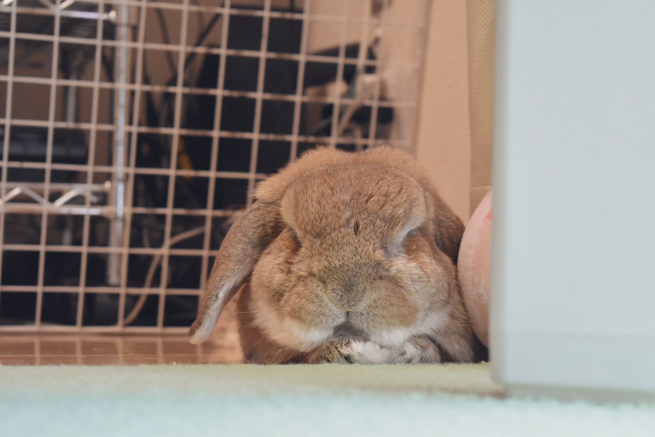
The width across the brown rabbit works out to 14.0cm.
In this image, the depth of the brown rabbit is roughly 59.2cm.
